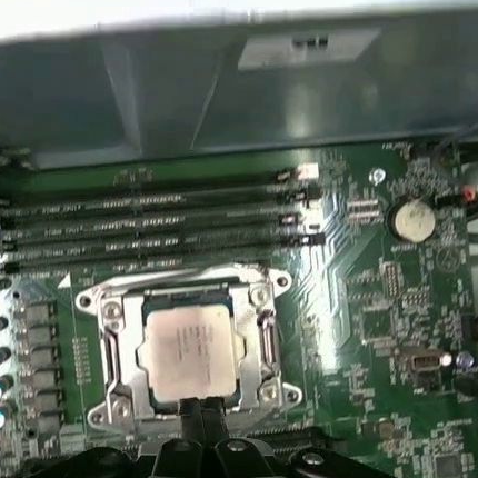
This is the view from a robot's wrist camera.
To push the coin battery at pixel <410, 220> out of the shot without it ever being centred, should the camera turn right or left? left
If someone accidentally deleted half the image and the coin battery at pixel <410, 220> survived, which half went, right or left? left
